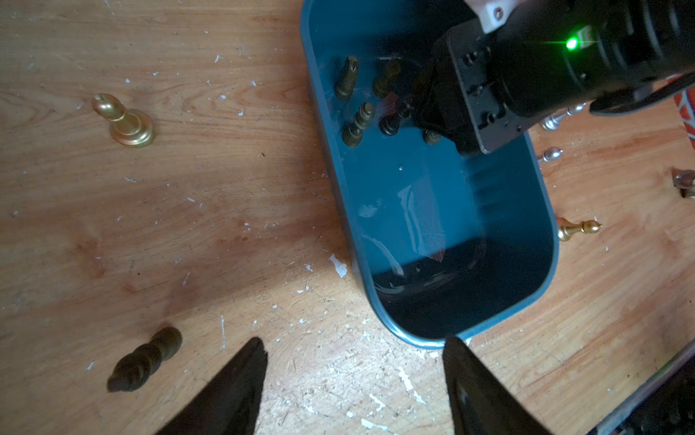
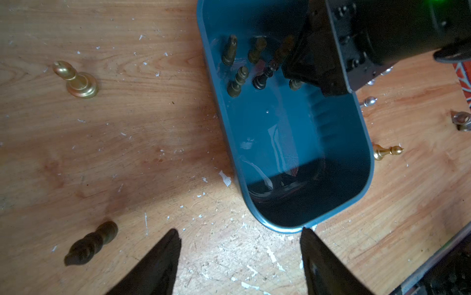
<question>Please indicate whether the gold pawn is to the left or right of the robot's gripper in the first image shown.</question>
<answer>Left</answer>
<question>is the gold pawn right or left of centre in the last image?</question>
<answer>Left</answer>
